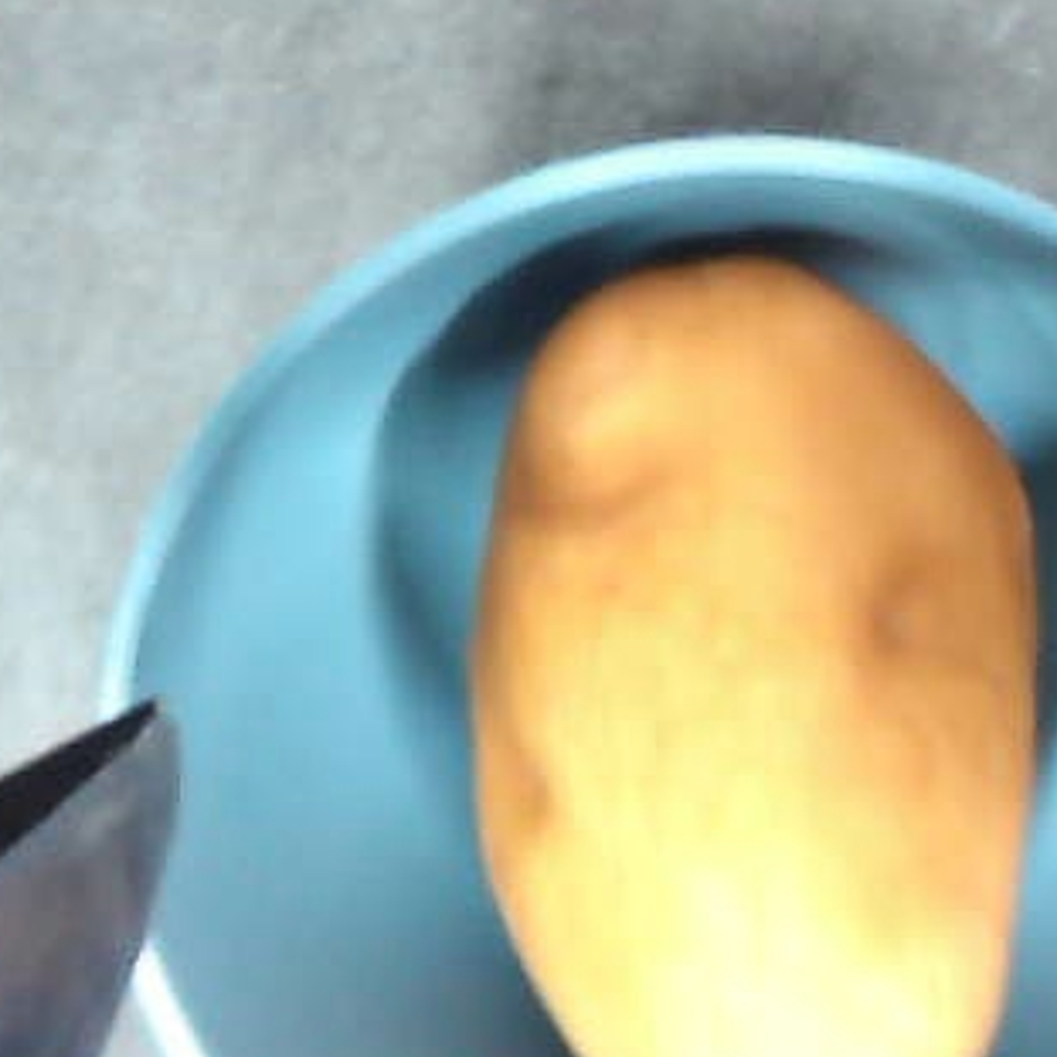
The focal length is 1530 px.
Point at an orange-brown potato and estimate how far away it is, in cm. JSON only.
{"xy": [752, 701], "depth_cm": 13.4}
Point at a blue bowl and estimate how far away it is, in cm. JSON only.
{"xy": [266, 752], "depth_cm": 16.3}
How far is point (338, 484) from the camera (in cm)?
16.4
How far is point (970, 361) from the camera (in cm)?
16.3
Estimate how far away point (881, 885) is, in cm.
13.8
